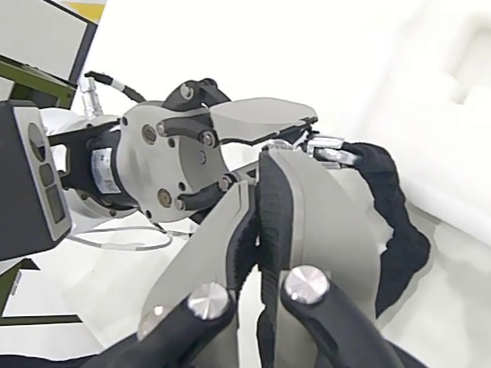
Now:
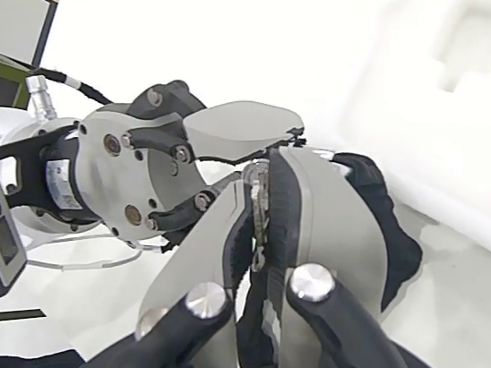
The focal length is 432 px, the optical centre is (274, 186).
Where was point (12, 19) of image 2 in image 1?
[53, 38]
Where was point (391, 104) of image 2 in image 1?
[406, 114]
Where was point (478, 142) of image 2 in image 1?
[486, 150]
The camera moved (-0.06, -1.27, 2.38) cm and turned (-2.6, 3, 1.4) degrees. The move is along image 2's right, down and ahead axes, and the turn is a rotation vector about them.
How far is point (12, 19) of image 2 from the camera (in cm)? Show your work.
Same point in image 1: (53, 38)
Lens distortion: too large to triangulate
Depth ≈ 185.7 cm
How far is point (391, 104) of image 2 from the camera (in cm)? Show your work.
Same point in image 1: (406, 114)
Lens distortion: small
Without the rotation = (406, 114) rotated by (2.6, -3, -1.4) degrees = (381, 92)
Parallax in y = 92 − 104 = -12 px
Pixels from centre = 92 − 186 = -94 px
Depth = (focal length × move down − pixels from centre × move ahead) / parallax = (432 × (-1.27) − (-94) × 2.38) / (-12) = (-548.64 − (-223.72)) / (-12) = -324.92 / (-12) = 27.1 cm
